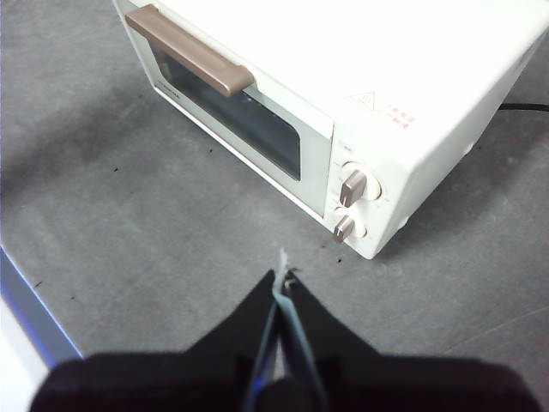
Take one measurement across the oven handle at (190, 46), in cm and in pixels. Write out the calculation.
Actual span ≈ 2.5 cm
Endpoints: (180, 62), (196, 38)
Span in the image = √((196 − 180)² + (62 − 38)²) = 29 px
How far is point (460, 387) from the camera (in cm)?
5.3
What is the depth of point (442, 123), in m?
0.258
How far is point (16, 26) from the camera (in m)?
0.633
